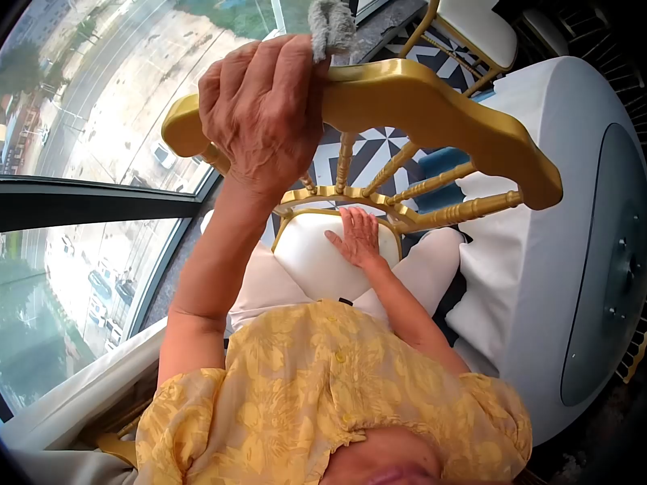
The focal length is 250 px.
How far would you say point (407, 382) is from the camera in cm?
23.3

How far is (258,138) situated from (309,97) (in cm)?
4.6

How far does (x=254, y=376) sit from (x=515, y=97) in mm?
851

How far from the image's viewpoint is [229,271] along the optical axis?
247mm

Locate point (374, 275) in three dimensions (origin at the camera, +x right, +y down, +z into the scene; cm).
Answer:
(11.1, 7.1, 53.0)

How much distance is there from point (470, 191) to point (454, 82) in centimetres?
85.9

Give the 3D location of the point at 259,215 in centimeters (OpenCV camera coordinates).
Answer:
(-5.9, -2.5, 22.3)

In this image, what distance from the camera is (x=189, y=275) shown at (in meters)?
0.25

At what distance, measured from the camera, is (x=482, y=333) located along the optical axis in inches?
18.35

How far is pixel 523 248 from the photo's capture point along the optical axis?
1.141ft

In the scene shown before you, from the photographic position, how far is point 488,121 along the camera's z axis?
0.539ft

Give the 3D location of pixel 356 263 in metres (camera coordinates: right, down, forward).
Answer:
(0.077, 0.047, 0.566)

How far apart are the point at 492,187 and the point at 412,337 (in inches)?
18.08

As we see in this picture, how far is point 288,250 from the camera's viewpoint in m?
0.63

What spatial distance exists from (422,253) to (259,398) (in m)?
0.56

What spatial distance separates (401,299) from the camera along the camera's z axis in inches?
18.64

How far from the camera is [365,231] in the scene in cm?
59.3
